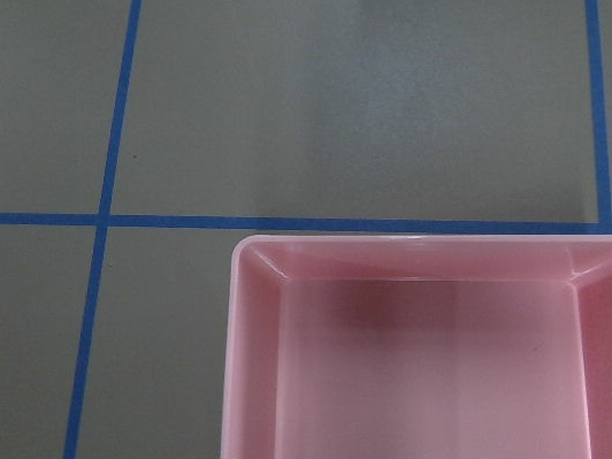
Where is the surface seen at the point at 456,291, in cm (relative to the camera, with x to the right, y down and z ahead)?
(11.4, 4.7, 40.1)

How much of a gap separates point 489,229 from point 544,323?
0.081m

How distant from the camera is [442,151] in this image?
1.415ft

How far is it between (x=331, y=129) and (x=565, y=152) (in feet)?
0.616

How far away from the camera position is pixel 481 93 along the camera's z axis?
0.438 meters

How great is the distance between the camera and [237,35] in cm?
48.5

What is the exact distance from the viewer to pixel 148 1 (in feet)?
1.663

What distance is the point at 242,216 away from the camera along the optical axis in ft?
1.449

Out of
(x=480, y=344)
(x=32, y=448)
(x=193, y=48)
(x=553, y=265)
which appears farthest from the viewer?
(x=193, y=48)

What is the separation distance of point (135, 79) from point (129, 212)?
0.406 ft

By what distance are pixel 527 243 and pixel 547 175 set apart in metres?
0.126

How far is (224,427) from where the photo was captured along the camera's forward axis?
29.9 cm

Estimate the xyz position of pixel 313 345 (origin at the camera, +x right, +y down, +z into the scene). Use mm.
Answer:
(6, 89, 405)

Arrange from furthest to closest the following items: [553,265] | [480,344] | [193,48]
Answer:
1. [193,48]
2. [480,344]
3. [553,265]

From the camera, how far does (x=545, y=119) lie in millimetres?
425

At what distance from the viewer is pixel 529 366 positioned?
379 millimetres

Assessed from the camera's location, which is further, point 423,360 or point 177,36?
point 177,36

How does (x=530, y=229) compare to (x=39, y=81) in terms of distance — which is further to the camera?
(x=39, y=81)

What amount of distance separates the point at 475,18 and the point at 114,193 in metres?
0.344

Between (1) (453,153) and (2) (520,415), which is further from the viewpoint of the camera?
(1) (453,153)

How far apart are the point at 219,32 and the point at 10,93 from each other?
201 mm

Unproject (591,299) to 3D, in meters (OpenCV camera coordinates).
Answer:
(0.202, 0.050, 0.368)

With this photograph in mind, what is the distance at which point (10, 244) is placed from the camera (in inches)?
18.35
